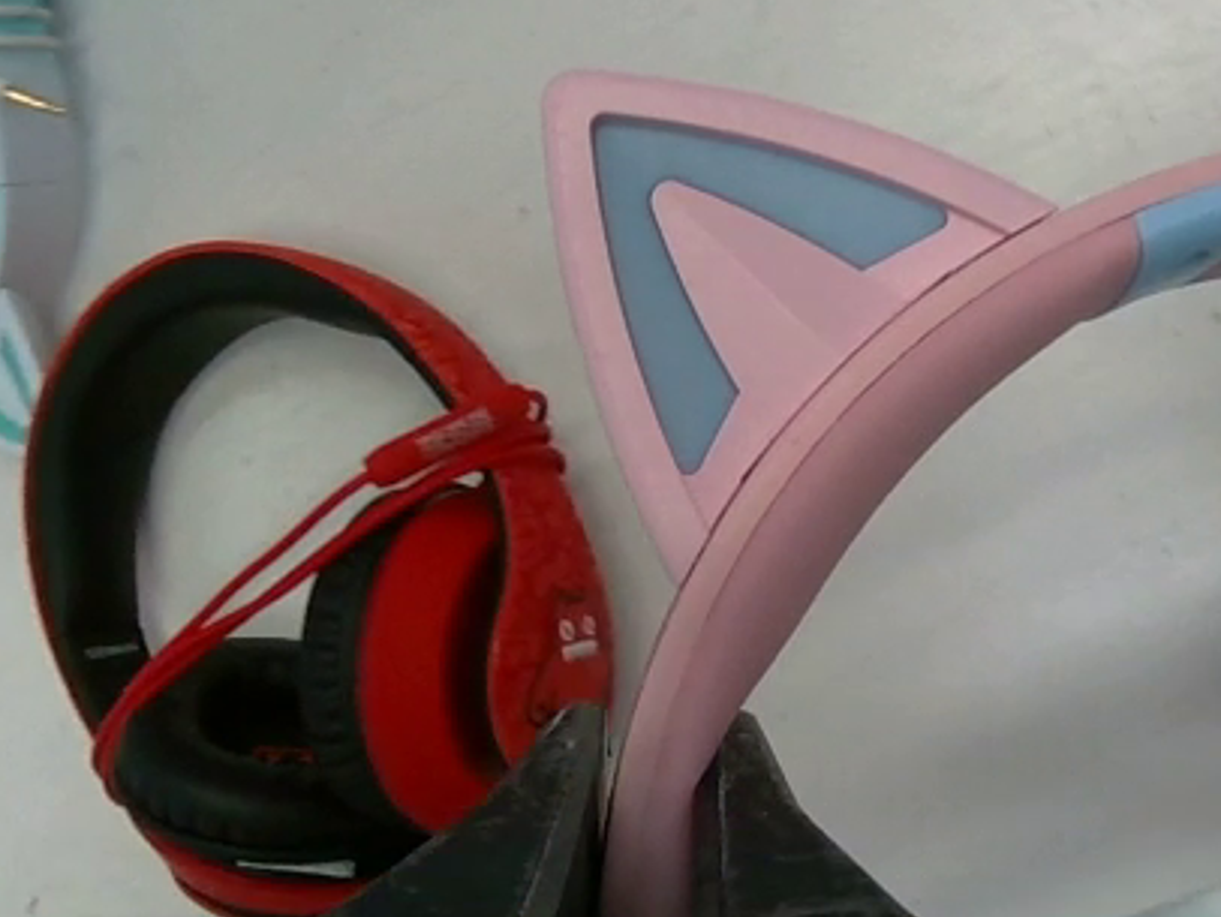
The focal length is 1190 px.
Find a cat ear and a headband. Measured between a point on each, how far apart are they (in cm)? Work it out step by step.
Cat ear: pixel (744, 236), depth ≈ 11.8 cm
Headband: pixel (798, 287), depth ≈ 11.8 cm
Offset across the image ≈ 0.7 cm
Depth offset = 11.8 − 11.8 = 0.0 cm
Total distance = √(offset across the image² + depth offset²) = √(0.7² + 0.0²) = 0.7 cm
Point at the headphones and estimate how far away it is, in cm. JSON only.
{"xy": [284, 768], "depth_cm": 29.0}
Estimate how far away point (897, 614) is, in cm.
31.8
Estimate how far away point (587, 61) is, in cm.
31.1
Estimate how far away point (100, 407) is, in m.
0.337
